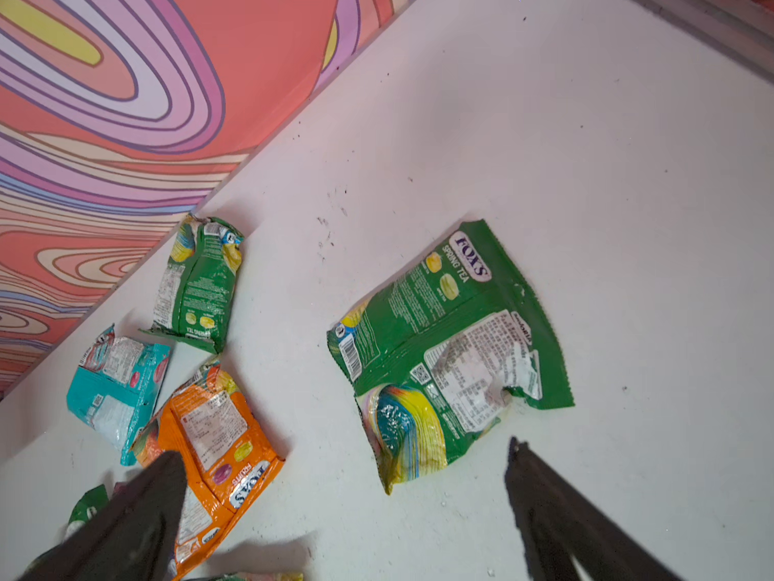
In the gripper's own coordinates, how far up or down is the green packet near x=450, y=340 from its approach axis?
5.7 centimeters down

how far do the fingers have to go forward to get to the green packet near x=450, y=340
13.0 centimeters

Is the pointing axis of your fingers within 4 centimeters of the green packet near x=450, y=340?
nope

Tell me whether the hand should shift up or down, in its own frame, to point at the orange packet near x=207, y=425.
down

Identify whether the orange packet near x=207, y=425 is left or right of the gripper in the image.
left

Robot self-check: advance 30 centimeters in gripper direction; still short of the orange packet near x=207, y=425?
nope

